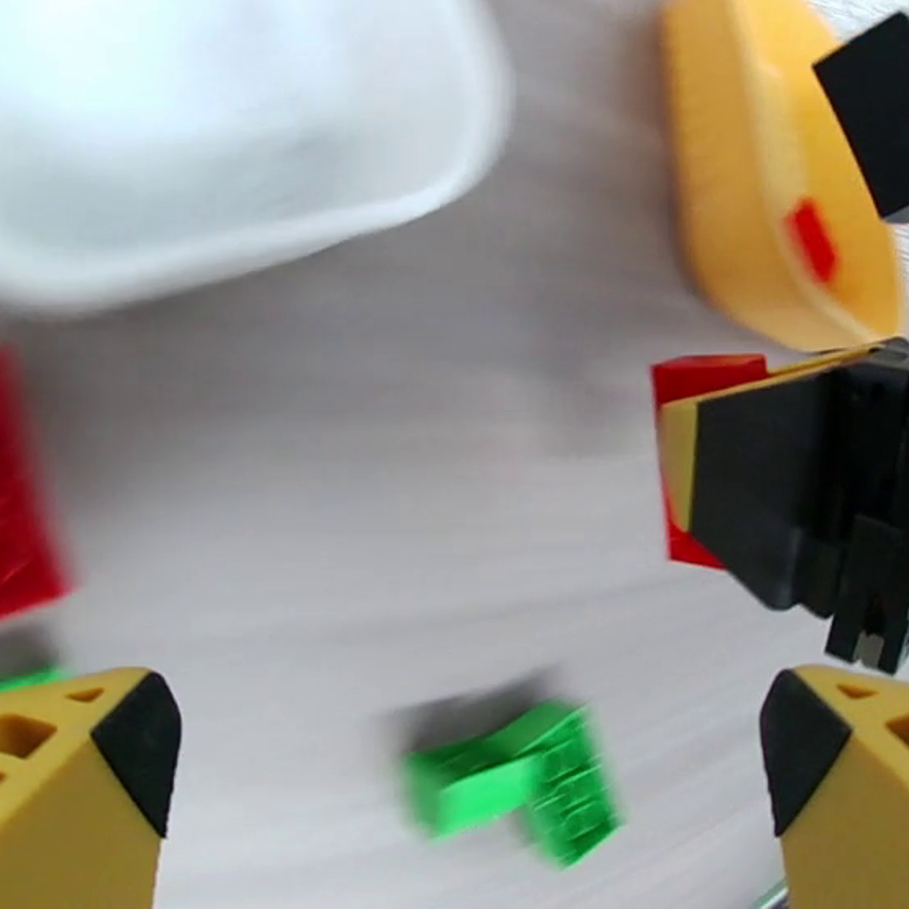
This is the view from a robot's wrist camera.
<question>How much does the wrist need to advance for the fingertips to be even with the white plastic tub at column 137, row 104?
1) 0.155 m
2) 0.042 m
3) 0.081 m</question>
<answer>1</answer>
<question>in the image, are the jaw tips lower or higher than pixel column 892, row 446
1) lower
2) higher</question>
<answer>1</answer>
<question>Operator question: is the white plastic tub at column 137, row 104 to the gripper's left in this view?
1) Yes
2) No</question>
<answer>1</answer>
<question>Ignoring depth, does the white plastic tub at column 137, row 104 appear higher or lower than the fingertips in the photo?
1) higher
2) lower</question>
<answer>1</answer>
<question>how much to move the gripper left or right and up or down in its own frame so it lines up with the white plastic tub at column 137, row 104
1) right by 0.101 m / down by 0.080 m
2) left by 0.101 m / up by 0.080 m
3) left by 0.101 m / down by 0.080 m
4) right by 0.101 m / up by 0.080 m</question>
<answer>2</answer>
